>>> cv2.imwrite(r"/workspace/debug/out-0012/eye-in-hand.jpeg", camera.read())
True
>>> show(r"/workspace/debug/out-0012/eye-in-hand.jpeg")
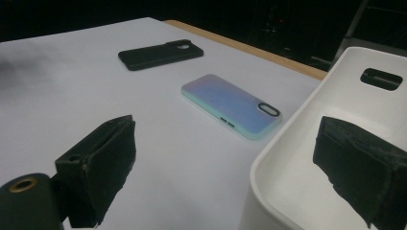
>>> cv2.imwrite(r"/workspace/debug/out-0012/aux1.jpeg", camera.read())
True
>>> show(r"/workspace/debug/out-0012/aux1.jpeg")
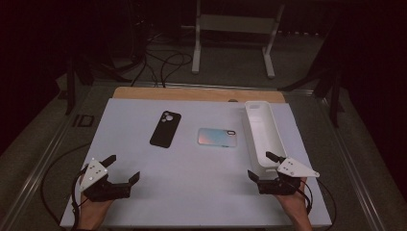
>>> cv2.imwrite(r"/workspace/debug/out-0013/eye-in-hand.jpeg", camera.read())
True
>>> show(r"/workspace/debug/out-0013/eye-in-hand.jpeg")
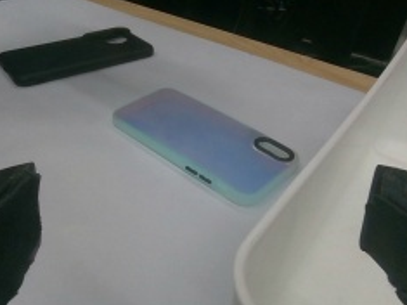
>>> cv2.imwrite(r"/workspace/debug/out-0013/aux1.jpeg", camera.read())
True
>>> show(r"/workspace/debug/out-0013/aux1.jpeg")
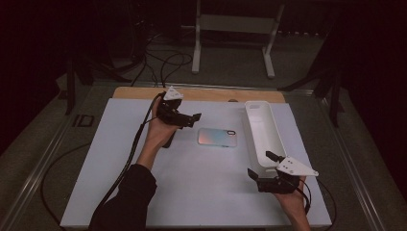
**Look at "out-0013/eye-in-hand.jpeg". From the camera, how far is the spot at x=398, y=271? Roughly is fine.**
8 cm

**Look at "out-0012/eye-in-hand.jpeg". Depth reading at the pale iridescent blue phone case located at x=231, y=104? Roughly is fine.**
30 cm

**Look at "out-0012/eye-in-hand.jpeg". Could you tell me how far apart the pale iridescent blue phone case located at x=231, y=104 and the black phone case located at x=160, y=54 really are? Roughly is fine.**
20 cm

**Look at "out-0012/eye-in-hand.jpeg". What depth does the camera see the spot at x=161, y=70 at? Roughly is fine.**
39 cm

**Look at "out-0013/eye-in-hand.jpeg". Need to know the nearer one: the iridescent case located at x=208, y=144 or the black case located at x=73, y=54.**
the iridescent case

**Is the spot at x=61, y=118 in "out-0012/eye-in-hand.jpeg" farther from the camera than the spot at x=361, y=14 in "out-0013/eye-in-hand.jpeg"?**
no

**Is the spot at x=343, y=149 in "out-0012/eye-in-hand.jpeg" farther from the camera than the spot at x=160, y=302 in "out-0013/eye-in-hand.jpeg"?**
no

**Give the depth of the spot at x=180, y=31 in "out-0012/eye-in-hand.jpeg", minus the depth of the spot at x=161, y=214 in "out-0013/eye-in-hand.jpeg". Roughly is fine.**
32 cm

